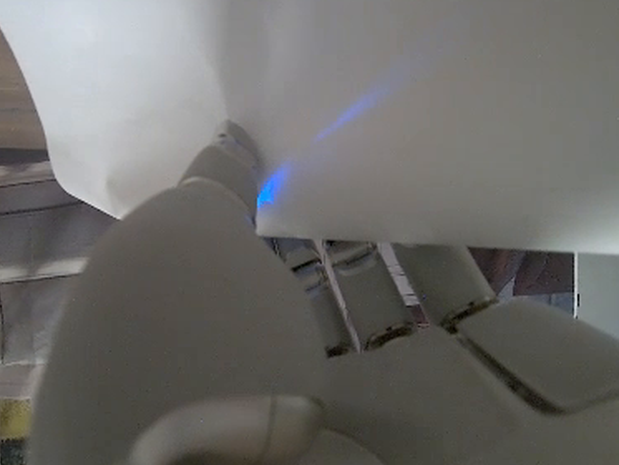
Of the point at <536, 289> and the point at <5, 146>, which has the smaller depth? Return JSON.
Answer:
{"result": "point at <5, 146>"}
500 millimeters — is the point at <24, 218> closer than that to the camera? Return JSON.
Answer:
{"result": false}
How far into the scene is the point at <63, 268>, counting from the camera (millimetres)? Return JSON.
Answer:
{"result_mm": 660}
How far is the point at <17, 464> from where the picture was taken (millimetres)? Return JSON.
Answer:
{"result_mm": 644}
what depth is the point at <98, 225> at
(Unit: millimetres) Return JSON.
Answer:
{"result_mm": 668}
